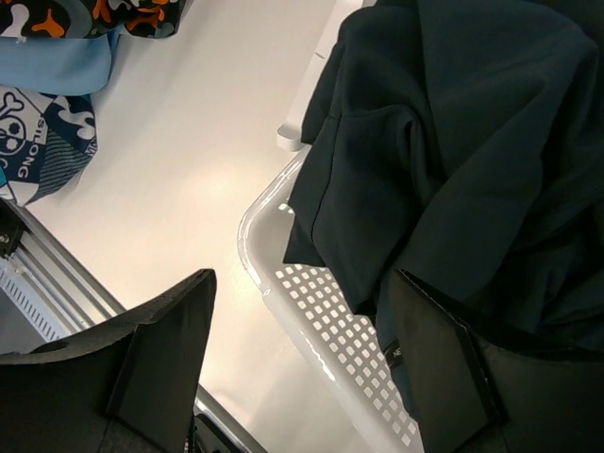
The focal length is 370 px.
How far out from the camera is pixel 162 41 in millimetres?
473

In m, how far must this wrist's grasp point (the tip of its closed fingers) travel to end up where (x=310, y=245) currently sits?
0.148

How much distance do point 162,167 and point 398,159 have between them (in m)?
0.348

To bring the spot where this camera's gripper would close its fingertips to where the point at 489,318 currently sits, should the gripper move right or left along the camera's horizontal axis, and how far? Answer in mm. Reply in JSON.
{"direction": "right", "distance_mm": 48}

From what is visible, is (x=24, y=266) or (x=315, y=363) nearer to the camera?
(x=315, y=363)

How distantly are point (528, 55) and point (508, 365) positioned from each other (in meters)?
0.181

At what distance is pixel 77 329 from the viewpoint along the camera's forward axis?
1.735 ft

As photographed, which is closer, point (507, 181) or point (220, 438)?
point (507, 181)

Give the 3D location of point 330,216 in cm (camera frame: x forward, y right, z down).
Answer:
(22.9, 1.5, -0.9)

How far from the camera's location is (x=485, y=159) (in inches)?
7.63

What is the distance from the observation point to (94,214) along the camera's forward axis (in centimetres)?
51.8

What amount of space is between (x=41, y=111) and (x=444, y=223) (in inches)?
19.46

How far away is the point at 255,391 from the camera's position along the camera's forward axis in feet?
1.373

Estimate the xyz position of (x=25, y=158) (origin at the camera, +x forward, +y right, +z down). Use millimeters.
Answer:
(426, -328, -84)

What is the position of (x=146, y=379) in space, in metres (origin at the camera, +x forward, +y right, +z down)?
(0.086, -0.037, 0.035)

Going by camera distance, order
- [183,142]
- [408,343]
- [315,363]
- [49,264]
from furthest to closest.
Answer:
[49,264] → [183,142] → [315,363] → [408,343]

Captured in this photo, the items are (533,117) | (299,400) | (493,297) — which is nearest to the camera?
(533,117)

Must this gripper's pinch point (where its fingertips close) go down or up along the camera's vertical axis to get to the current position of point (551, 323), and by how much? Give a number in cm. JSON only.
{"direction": "down", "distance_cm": 3.3}

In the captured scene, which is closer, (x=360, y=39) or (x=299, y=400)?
(x=360, y=39)

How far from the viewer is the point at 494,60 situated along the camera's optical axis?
0.190 meters

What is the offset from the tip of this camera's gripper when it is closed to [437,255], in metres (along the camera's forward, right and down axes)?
(0.065, 0.078, -0.005)

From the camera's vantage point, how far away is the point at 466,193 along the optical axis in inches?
7.90

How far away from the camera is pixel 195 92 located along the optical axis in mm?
452

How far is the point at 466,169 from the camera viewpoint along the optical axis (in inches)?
7.84

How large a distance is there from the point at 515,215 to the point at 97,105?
0.546m

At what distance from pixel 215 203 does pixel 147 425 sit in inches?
14.46
